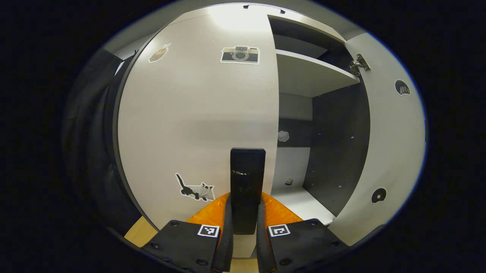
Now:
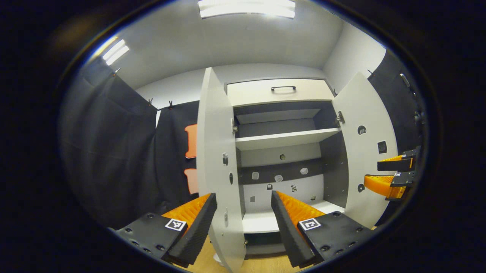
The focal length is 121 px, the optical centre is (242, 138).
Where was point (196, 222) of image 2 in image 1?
on the gripper
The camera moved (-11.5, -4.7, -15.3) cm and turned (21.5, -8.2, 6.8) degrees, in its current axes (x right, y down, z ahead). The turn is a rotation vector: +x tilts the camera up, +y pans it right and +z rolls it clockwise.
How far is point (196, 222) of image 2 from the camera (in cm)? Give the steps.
In image 1: it moves with the camera, so can't triangulate
Depth by eye ≈ 6.7 cm
